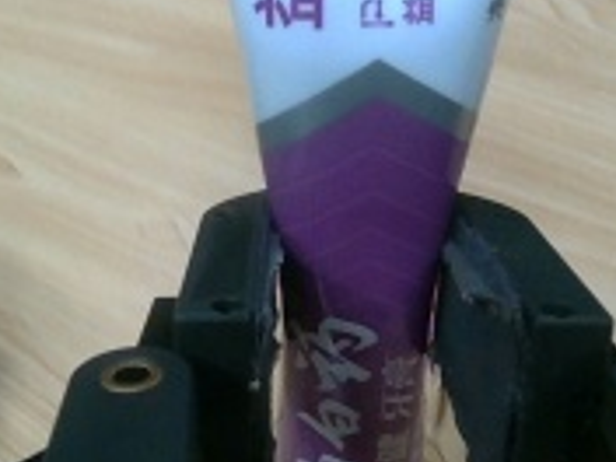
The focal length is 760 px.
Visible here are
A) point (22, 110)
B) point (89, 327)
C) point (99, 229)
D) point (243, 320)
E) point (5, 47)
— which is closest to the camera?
point (243, 320)

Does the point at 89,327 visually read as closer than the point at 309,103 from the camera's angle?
No

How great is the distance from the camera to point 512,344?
76 millimetres

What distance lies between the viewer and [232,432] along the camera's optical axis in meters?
0.078

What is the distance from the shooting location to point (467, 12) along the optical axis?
3.09 inches

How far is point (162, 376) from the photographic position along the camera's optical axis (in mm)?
72

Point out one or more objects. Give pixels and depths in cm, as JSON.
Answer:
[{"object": "tube", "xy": [365, 208], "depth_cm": 8.7}]

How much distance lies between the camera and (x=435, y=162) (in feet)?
0.285

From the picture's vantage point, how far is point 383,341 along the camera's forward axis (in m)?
0.096

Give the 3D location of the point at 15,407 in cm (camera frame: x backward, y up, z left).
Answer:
(-24.7, -5.8, 9.7)

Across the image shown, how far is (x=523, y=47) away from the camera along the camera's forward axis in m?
0.316

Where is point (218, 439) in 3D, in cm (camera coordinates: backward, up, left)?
(-7.8, -2.1, 0.9)

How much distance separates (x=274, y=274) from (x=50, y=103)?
0.883 feet

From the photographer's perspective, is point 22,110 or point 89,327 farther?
point 22,110

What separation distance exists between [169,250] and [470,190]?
4.38 inches

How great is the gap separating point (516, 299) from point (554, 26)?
27.1cm

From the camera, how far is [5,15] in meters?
0.366

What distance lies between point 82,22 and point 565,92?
22.0cm
